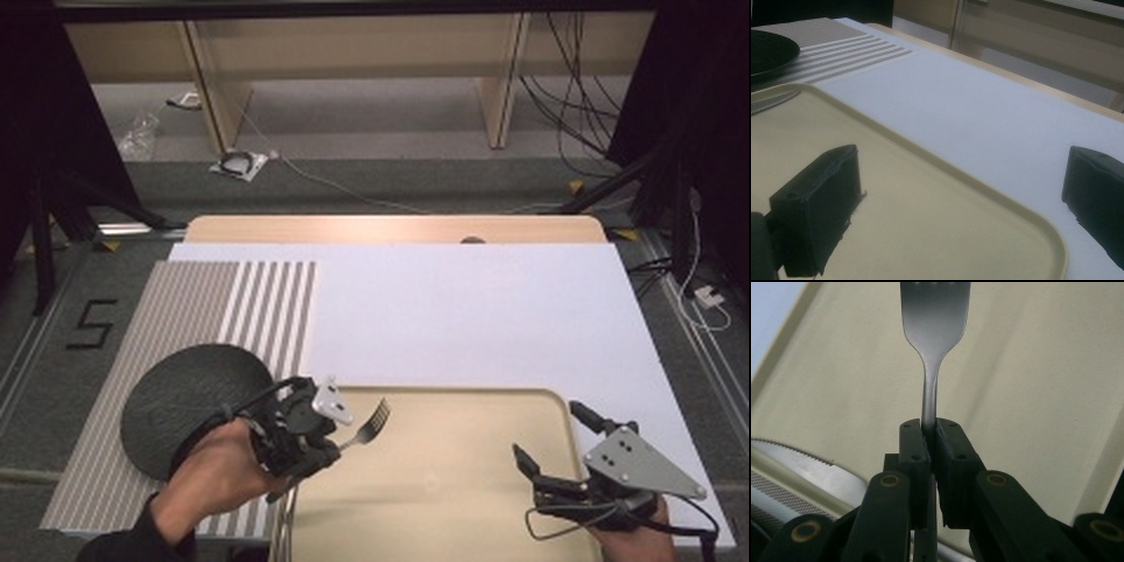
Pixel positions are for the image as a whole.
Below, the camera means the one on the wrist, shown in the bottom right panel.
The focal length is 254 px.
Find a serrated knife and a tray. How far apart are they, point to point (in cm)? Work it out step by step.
Serrated knife: at (805, 462), depth: about 19.0 cm
Tray: at (1034, 399), depth: about 19.2 cm
Offset in the image plane: about 18.1 cm
Depth offset = 19.2 - 19.0 = 0.2 cm
Distance = sqrt(offset in the image plane^2 + depth offset^2) = sqrt(18.1^2 + 0.2^2) = 18.1 cm
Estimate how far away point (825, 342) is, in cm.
20.1
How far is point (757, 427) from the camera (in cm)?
19.5
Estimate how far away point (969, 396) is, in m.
0.194
